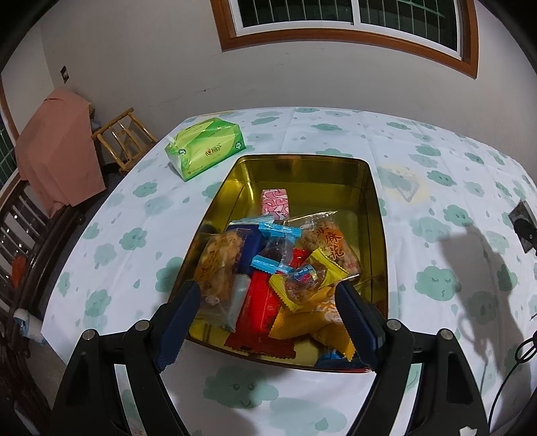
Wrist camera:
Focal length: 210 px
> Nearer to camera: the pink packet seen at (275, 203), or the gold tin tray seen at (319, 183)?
The pink packet is in front.
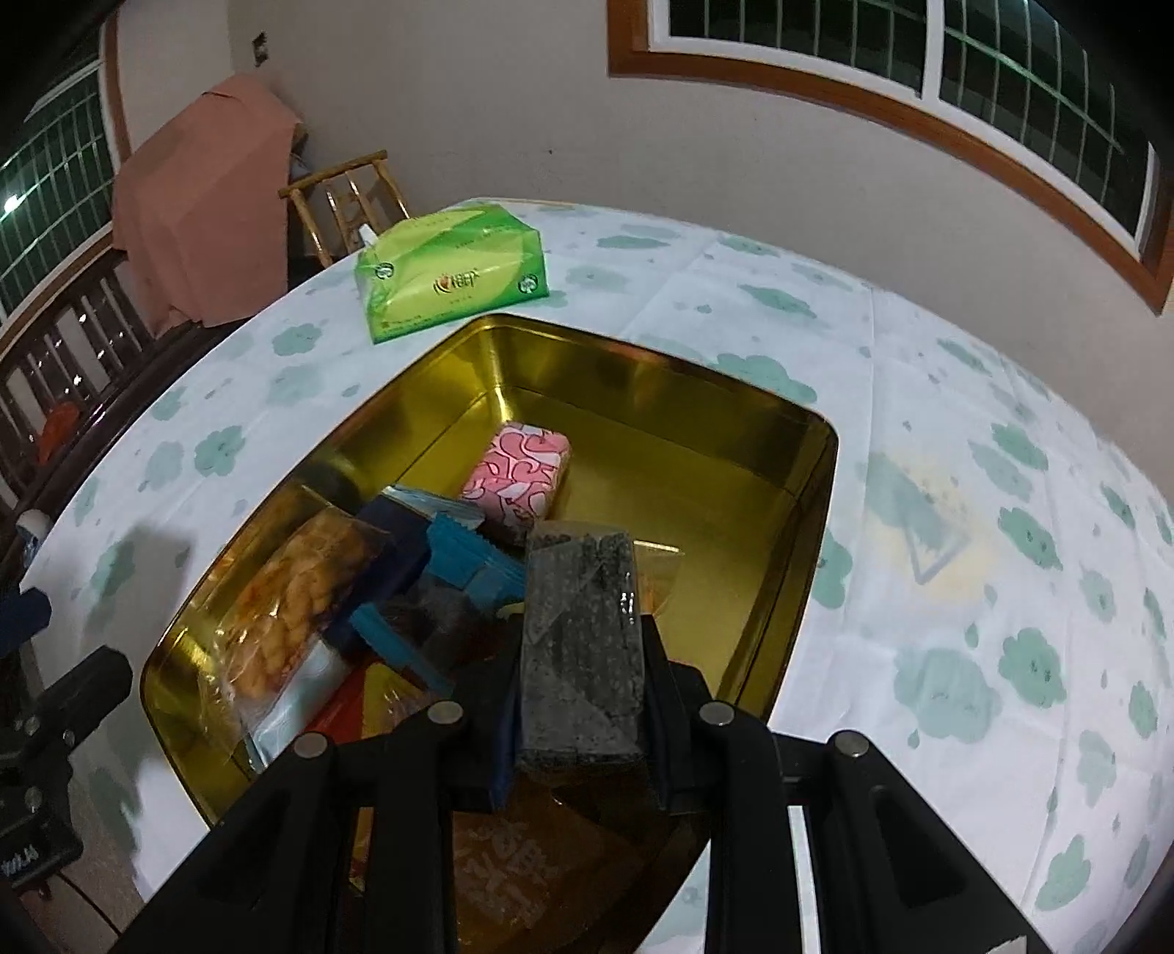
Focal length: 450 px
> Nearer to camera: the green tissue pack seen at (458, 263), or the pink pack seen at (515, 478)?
The pink pack is in front.
